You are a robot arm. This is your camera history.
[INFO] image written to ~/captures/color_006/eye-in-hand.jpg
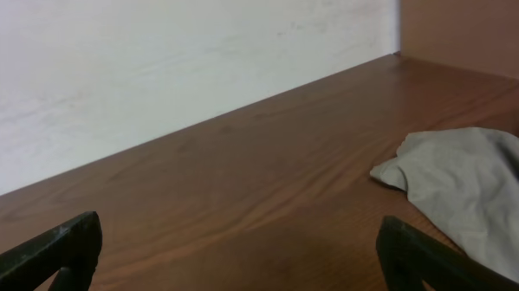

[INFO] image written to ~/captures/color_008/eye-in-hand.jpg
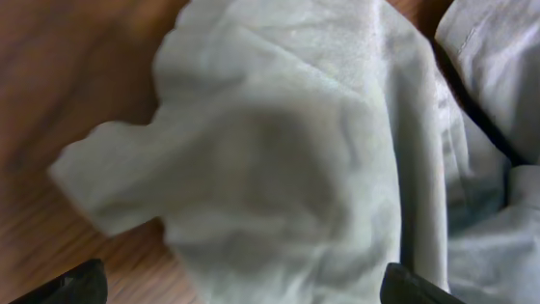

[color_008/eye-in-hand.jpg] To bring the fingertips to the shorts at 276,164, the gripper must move 1.1cm right, 3.0cm up and 2.5cm forward.
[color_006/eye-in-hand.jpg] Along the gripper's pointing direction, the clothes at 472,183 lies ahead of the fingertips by 15.5cm.
